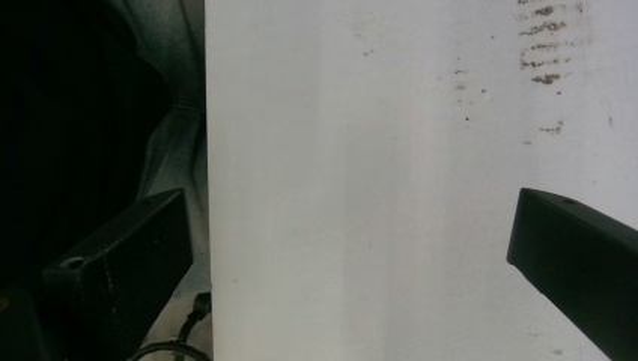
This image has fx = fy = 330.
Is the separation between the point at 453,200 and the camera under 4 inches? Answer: no
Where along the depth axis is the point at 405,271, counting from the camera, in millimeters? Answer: 222 millimeters
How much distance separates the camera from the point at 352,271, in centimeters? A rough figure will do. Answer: 23 centimeters
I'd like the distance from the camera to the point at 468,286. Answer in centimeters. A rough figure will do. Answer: 22 centimeters
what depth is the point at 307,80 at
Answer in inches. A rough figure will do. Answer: 9 inches
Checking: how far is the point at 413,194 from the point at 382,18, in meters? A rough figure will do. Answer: 0.12 meters
